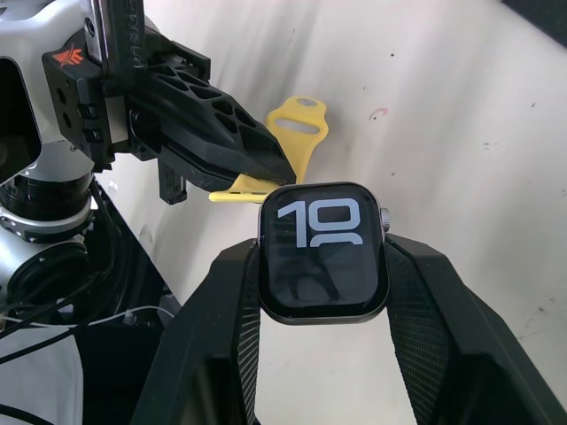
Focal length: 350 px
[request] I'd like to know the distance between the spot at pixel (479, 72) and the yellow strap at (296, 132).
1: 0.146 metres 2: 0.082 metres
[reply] 2: 0.082 metres
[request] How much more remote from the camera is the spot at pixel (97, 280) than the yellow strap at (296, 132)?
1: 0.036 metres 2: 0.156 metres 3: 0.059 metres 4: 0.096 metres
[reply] 2: 0.156 metres
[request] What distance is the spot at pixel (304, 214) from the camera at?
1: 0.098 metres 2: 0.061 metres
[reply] 1: 0.098 metres
